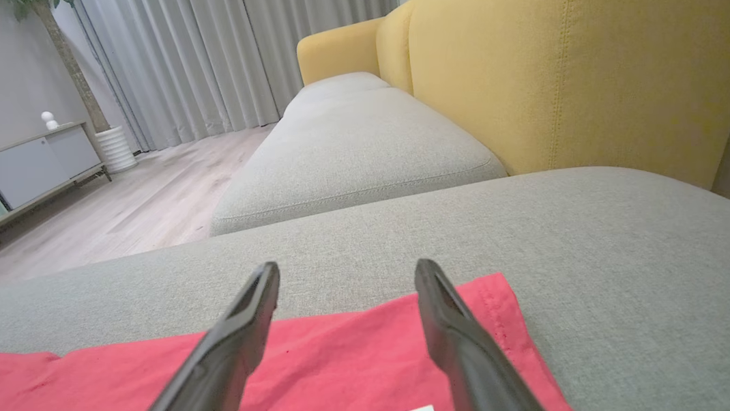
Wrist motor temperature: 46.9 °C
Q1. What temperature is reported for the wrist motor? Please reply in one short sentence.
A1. The wrist motor temperature is reported as 46.9 °C.

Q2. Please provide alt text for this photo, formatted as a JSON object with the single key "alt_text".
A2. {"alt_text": "Two gripper fingers above a red cloth on a grey sofa with a yellow backrest."}

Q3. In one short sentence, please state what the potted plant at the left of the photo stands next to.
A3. The potted plant stands next to a low cabinet.

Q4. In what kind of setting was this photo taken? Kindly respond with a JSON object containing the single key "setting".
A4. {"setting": "living room"}

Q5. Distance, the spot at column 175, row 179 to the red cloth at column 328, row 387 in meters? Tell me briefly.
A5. ~2.475 m

